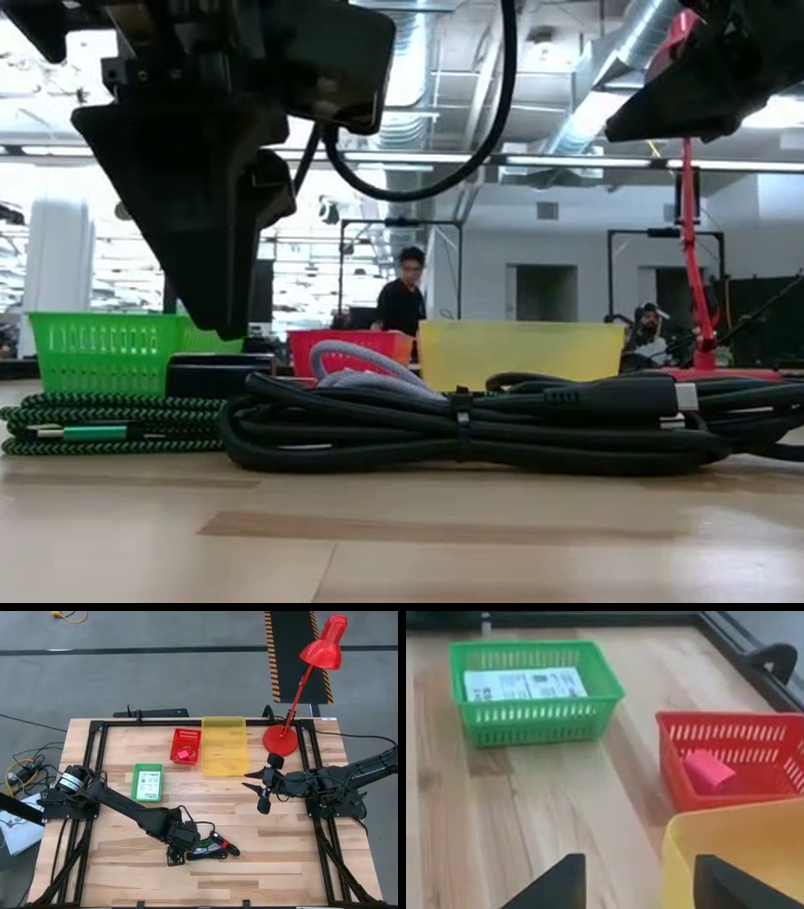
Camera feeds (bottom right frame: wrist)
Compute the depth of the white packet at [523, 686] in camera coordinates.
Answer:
47.9 centimetres from the camera.
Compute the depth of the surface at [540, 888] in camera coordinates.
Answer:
8.3 centimetres from the camera.
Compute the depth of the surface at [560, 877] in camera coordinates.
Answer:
8.9 centimetres from the camera.
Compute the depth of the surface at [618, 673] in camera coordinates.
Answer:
59.9 centimetres from the camera.
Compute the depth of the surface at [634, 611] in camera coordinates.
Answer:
71.5 centimetres from the camera.
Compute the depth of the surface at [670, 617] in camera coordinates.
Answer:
72.3 centimetres from the camera.
